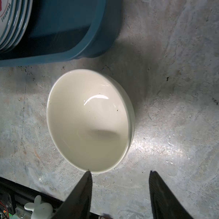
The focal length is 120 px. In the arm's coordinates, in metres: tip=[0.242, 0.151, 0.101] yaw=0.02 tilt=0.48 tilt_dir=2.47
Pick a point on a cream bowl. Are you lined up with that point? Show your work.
Cream bowl: at (90, 121)
Where the gripper would land: (143, 133)
Gap right in the picture ≈ -0.090 m
Gap up in the picture ≈ 0.010 m
Picture right, in the arm's axes = (cos(yaw), sin(yaw)) = (cos(0.02), sin(0.02)) = (1.000, 0.020)
Picture up, in the arm's axes = (-sin(yaw), cos(yaw)) = (-0.020, 1.000)
Move = gap right · picture right + gap up · picture up = -0.090 · (1.000, 0.020) + 0.010 · (-0.020, 1.000) = (-0.090, 0.008) m
Goal = tip + move = (0.242, 0.151) + (-0.090, 0.008) = (0.152, 0.159) m
Distance to move = √((-0.090)² + 0.008²) = 0.090 m
Lined up (within 0.02 m)? 0.090 ≥ 0.02, so no
